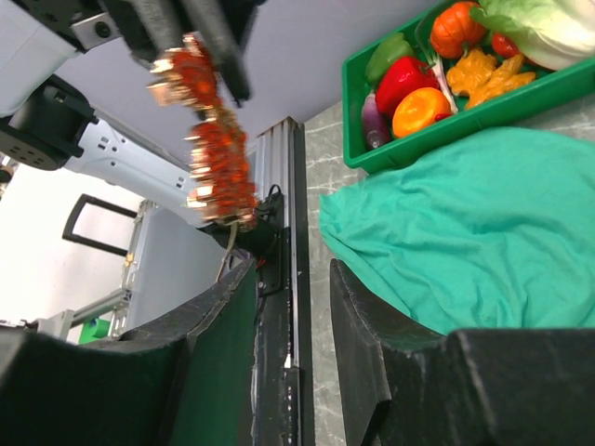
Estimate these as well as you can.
- Does aligning the hand with the point at (212, 139) involve moving right? Reply YES or NO.
- NO
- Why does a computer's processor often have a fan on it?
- The fan carries heat away so the processor doesn't get too hot.
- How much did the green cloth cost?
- The photo doesn't show what the cloth cost, so I can't tell.
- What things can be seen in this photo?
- Toy-like vegetables, a green bin, a cloth, robot arms, black gripper fingers
- Is the tray at (446, 133) positioned less than 20cm from the arm's fingertips? Reply YES or NO.
- NO
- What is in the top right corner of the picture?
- A pale green leafy vegetable, like a cabbage
